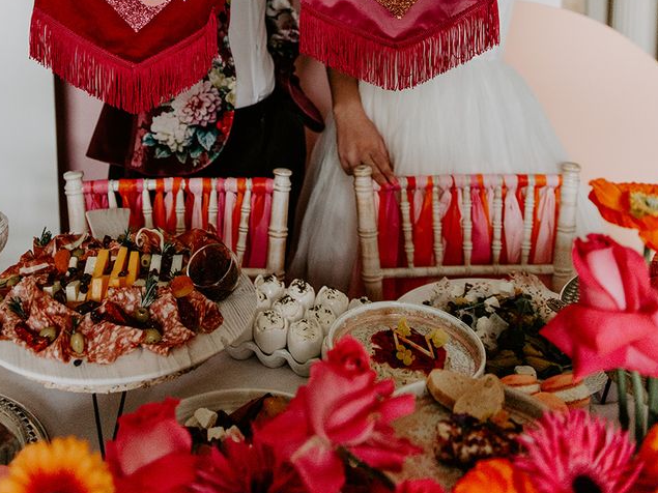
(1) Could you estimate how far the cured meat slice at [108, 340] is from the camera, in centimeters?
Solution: The camera is 146.0 centimeters from the cured meat slice at [108, 340].
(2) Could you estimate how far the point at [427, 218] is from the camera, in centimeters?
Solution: The camera is 219.6 centimeters from the point at [427, 218].
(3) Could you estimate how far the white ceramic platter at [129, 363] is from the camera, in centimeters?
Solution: The camera is 143.4 centimeters from the white ceramic platter at [129, 363].
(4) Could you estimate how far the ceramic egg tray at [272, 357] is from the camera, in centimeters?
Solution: The camera is 168.1 centimeters from the ceramic egg tray at [272, 357].
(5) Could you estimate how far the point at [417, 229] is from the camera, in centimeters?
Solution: The camera is 220.9 centimeters from the point at [417, 229].
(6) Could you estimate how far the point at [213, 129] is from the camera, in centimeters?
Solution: The camera is 239.1 centimeters from the point at [213, 129].
